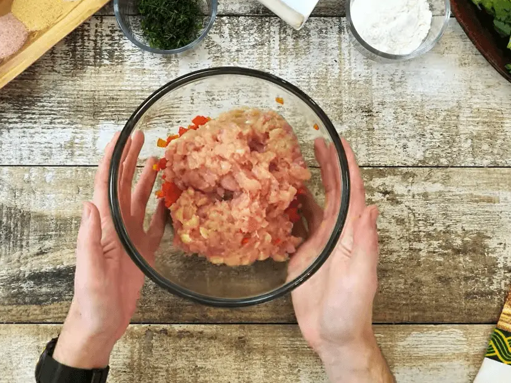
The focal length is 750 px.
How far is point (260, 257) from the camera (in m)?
0.645
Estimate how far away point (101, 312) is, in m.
0.698
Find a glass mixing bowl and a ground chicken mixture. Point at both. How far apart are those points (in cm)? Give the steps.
Glass mixing bowl: at (214, 103), depth ≈ 69.0 cm
Ground chicken mixture: at (234, 186), depth ≈ 63.7 cm
Offset in the image plane ≈ 7.7 cm
Depth offset = 69.0 − 63.7 = 5.3 cm
Straight-line distance = √(offset in the image plane² + depth offset²) = √(7.7² + 5.3²) = 9.3 cm
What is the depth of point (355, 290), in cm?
68.8
